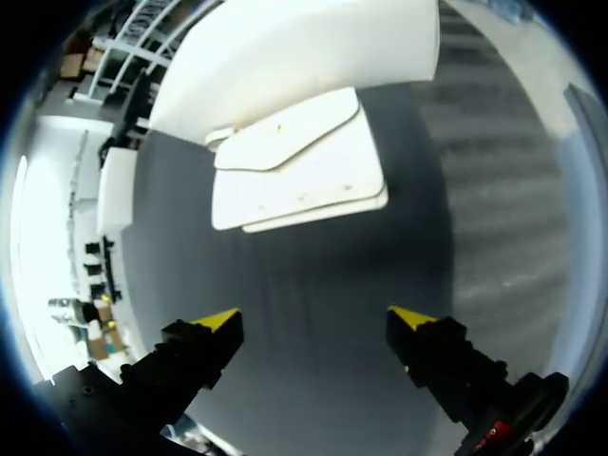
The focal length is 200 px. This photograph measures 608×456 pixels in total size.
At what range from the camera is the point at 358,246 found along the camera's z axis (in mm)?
222

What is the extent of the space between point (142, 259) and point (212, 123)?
562 millimetres

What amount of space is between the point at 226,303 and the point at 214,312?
4.9cm

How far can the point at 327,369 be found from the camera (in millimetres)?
241

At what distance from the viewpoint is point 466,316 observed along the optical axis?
169 millimetres

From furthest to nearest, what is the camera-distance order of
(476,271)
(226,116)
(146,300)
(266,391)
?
(146,300)
(266,391)
(226,116)
(476,271)

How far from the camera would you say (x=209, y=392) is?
38.3cm

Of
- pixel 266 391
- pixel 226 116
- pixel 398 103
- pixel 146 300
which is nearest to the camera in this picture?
pixel 398 103

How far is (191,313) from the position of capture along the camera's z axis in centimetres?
36.8

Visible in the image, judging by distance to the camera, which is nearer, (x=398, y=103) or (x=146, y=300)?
(x=398, y=103)

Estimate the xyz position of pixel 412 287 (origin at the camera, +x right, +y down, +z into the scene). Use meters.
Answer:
(0.109, 0.056, 0.198)

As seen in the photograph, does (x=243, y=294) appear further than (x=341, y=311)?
Yes

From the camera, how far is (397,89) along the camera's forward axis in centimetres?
19.2

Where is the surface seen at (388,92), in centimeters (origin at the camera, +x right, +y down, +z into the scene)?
(9.5, -18.3, 19.8)

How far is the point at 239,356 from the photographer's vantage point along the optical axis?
31.1 cm

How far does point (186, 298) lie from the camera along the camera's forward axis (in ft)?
1.220

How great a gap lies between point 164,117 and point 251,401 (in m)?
0.543

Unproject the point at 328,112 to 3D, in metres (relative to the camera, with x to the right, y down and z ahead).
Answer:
(0.014, -0.118, 0.167)

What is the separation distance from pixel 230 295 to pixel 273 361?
0.428ft

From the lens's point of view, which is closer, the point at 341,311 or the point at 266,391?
the point at 341,311

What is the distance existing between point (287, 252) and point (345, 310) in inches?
4.08

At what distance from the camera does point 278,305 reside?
26.8cm

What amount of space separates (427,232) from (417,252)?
0.078ft
